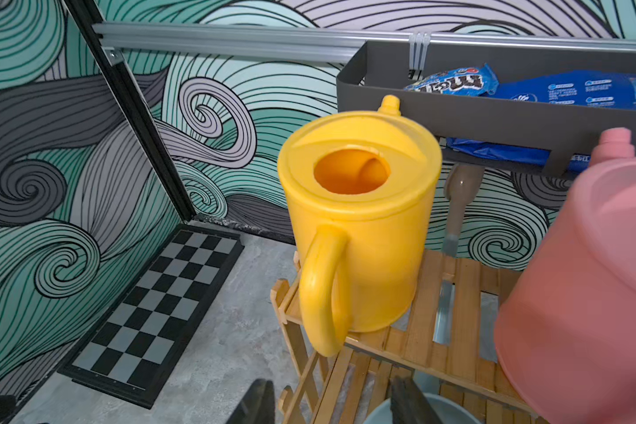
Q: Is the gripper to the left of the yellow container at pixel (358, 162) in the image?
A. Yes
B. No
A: A
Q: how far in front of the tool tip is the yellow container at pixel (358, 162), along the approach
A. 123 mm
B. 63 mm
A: A
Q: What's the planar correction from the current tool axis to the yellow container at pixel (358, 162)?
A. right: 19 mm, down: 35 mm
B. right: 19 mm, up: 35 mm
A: B
